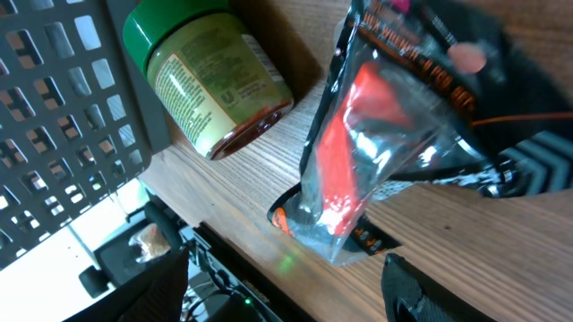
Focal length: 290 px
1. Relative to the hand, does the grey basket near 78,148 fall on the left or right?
left
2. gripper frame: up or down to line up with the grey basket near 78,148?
down
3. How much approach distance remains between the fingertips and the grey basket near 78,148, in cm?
17.8
